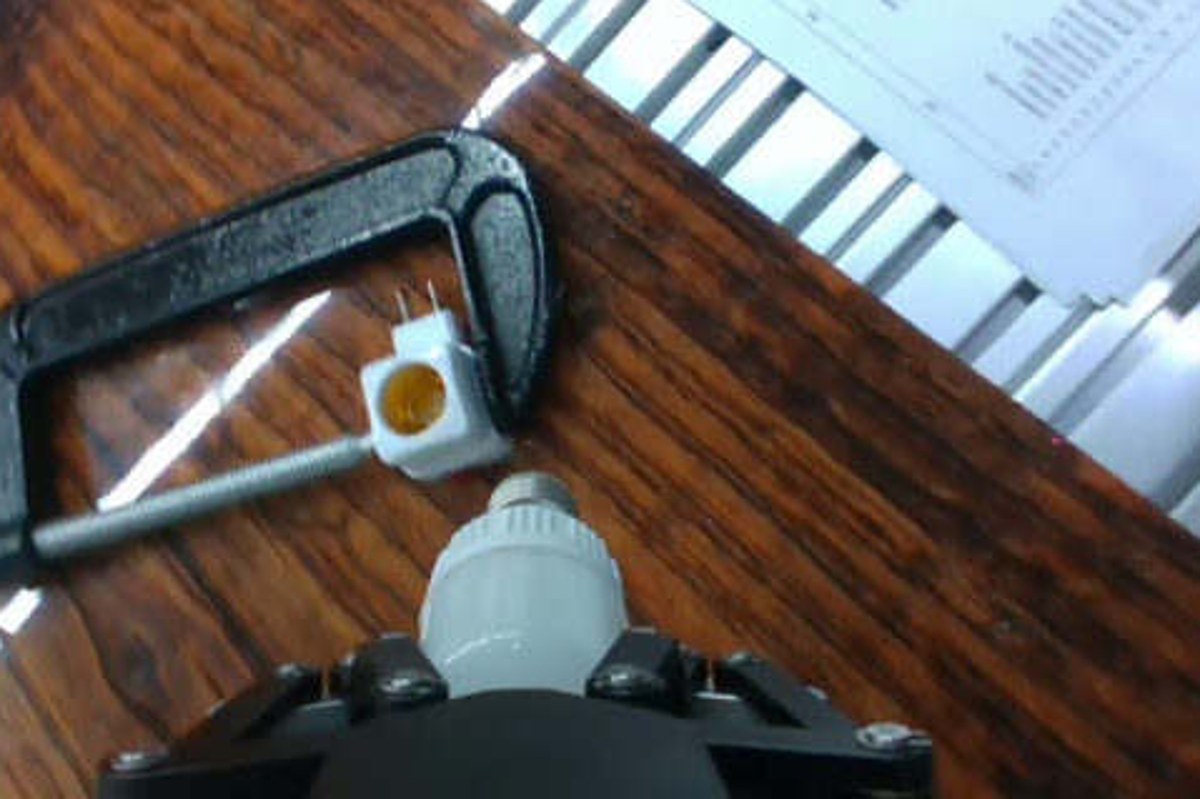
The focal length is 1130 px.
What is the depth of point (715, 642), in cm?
41.9
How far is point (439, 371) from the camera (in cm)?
42.8
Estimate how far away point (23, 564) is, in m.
0.494
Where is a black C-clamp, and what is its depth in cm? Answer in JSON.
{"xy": [439, 184], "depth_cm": 47.8}
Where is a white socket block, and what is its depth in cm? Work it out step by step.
Position in the image: (462, 444)
Edge pixels: (393, 330), (452, 468)
Size in pixels = sqrt((452 - 393)^2 + (468 - 330)^2) = 150 px
Actual size ≈ 5.9 cm
Distance = focal length * actual size / size in pixels = 1130 * 5.9 / 150 = 44.4 cm
